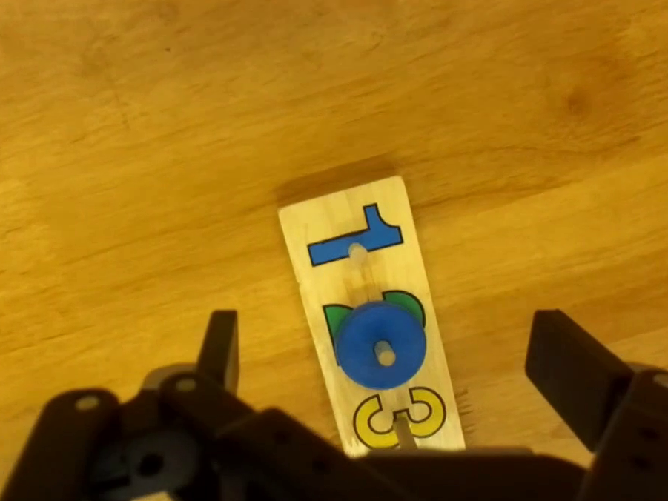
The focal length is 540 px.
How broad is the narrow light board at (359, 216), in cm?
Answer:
5.3 cm
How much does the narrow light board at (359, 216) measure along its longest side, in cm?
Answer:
10.9 cm
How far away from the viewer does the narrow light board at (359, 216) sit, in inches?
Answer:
8.9 in
